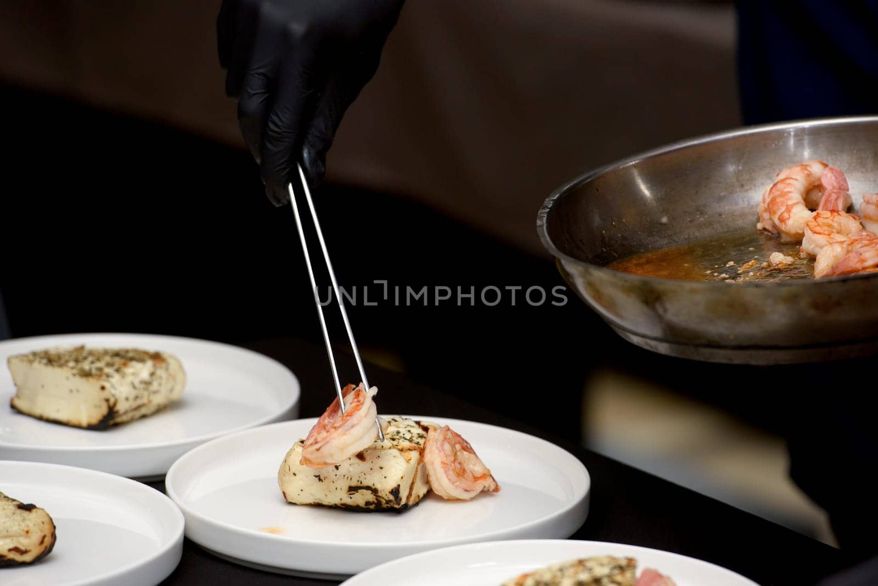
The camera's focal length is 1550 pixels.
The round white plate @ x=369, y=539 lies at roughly 932 mm from the camera.
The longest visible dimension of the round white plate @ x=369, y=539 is 253 mm.
